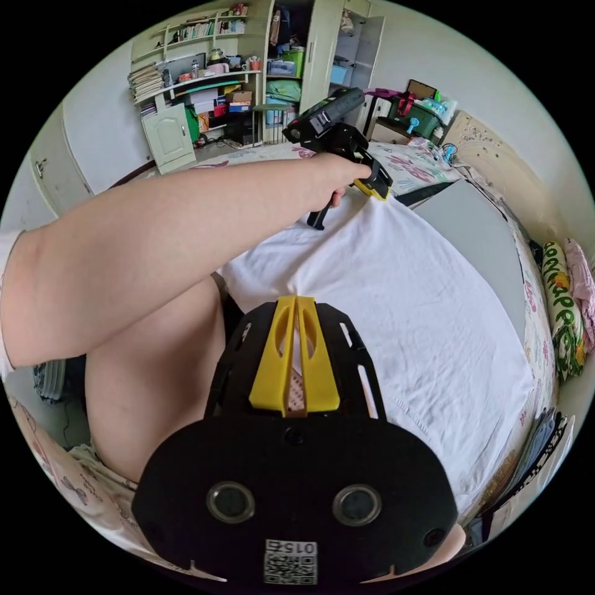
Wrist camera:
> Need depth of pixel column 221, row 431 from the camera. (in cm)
4.5 cm
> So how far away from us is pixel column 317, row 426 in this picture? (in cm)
4.7 cm
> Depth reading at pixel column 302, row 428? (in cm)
4.7 cm
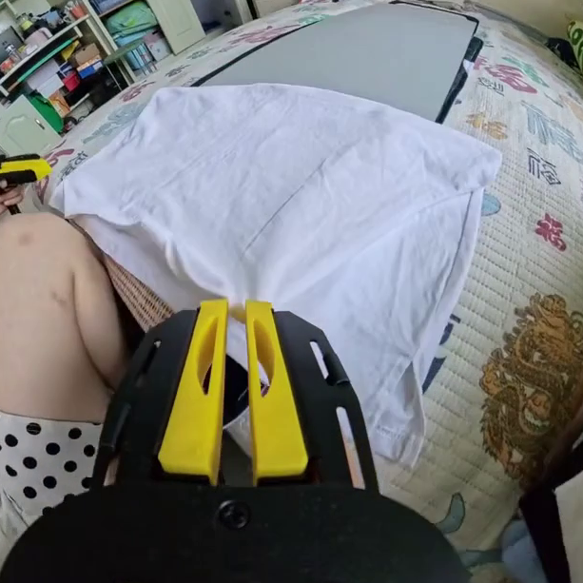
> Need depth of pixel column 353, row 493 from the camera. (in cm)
4.8 cm
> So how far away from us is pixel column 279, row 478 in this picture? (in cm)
5.6 cm
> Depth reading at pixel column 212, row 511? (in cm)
4.0 cm
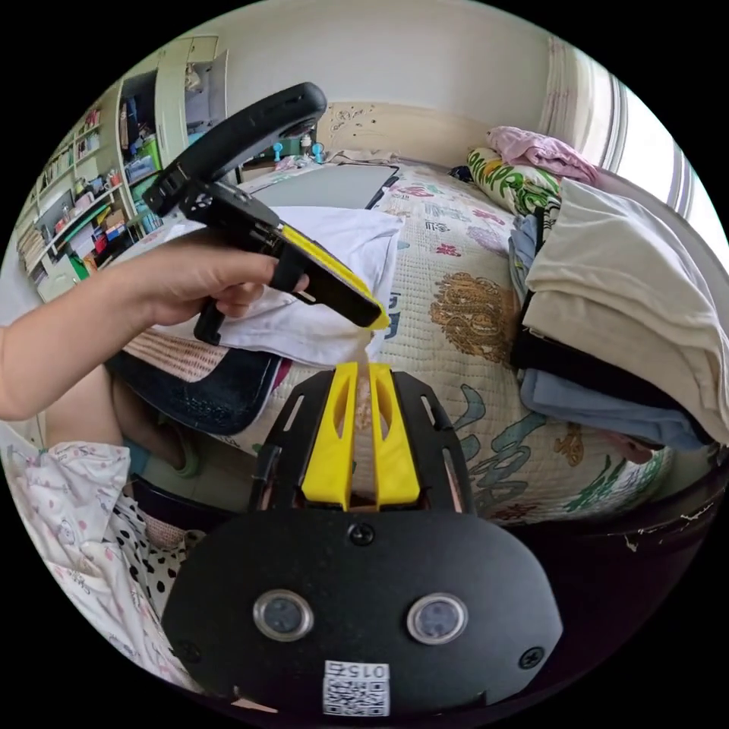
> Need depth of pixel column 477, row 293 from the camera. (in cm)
27.9 cm
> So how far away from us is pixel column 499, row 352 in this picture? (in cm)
22.3 cm
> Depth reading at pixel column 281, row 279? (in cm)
12.4 cm
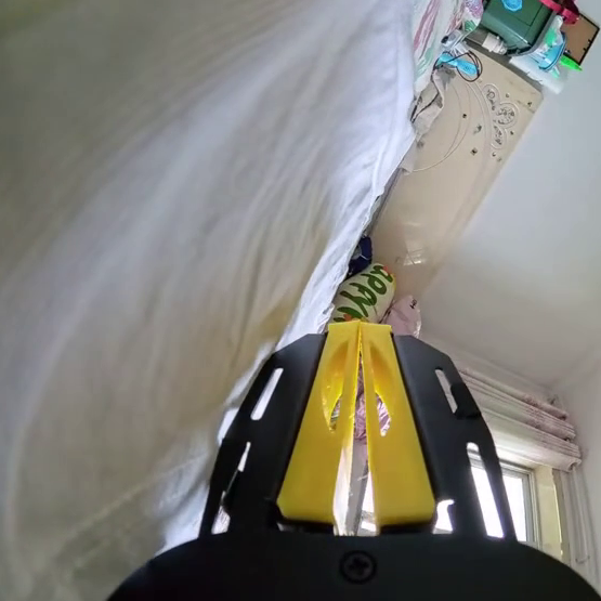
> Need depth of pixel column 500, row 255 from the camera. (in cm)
188.6 cm
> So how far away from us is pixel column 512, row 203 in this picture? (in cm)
166.5 cm
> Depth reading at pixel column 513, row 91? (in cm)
124.7 cm
